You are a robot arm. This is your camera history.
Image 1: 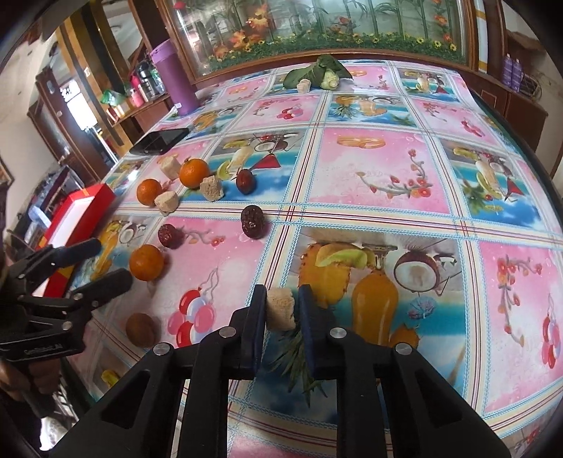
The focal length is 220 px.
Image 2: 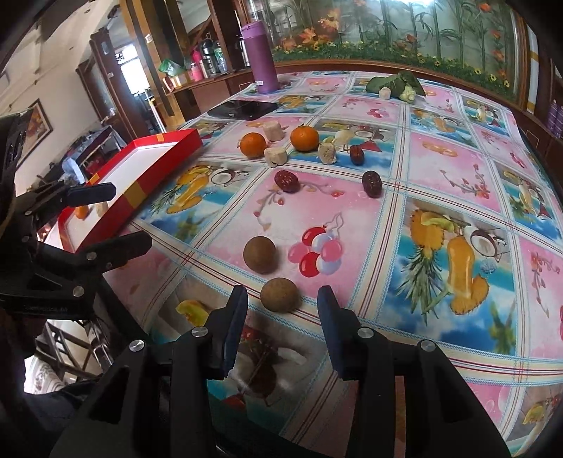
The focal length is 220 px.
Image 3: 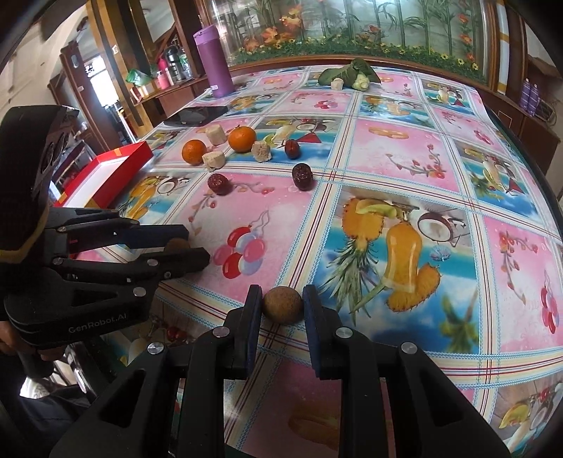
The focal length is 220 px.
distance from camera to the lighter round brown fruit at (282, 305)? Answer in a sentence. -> From where the picture was taken, the lighter round brown fruit at (282, 305) is about 0.109m away.
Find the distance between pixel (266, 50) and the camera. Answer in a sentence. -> Pixel (266, 50) lies at roughly 1.017m from the camera.
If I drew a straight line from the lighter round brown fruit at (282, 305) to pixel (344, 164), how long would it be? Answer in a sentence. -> The real-world distance between the lighter round brown fruit at (282, 305) and pixel (344, 164) is approximately 0.158m.
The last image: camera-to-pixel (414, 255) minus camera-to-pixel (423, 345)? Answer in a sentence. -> The front-to-back separation from pixel (423, 345) back to pixel (414, 255) is 0.037m.
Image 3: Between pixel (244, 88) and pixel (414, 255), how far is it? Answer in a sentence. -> The 3D distance between pixel (414, 255) and pixel (244, 88) comes to 0.600m.
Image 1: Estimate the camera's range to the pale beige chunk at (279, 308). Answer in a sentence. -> The camera sees the pale beige chunk at (279, 308) at a depth of 0.110m.
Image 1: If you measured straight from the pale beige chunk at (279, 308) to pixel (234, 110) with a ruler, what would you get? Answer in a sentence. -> The vector from the pale beige chunk at (279, 308) to pixel (234, 110) has a length of 0.393m.
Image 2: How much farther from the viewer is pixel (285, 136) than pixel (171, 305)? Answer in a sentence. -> Relative to pixel (171, 305), pixel (285, 136) is further back by 0.144m.
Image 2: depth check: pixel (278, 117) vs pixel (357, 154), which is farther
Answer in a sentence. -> Between pixel (278, 117) and pixel (357, 154), the object deeper in the scene is pixel (278, 117).
